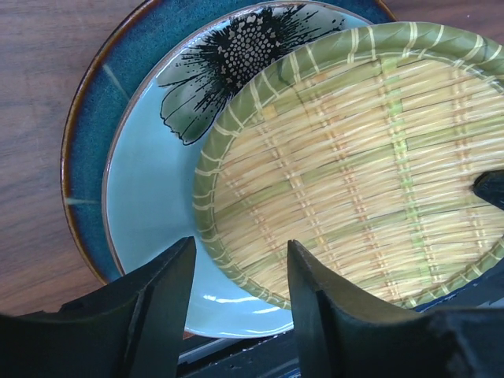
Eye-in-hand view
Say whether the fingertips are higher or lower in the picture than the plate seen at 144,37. In the picture, the fingertips appear lower than the plate seen at 144,37.
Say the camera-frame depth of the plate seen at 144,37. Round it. 12 centimeters, roughly.
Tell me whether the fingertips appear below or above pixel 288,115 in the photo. The fingertips appear below pixel 288,115 in the photo.
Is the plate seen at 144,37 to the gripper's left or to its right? For the plate seen at 144,37, it's left.
